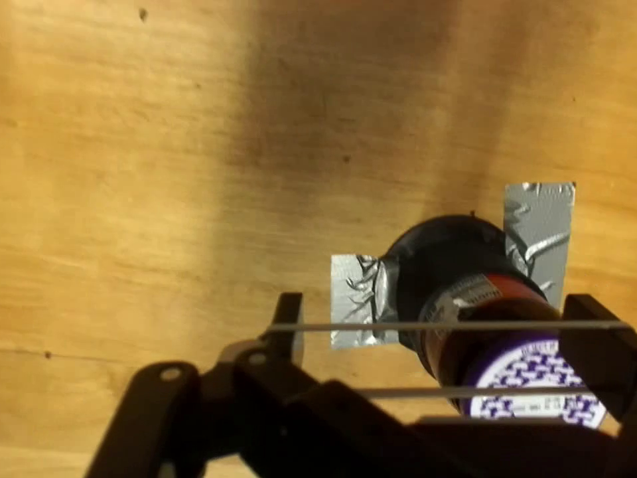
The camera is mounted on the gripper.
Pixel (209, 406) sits 110 mm from the camera.
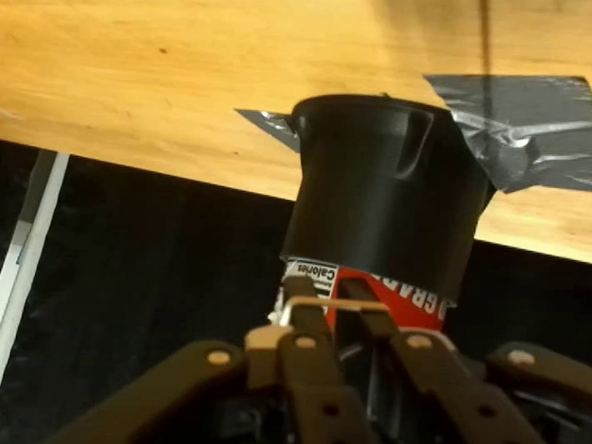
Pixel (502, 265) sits 747 mm from the camera.
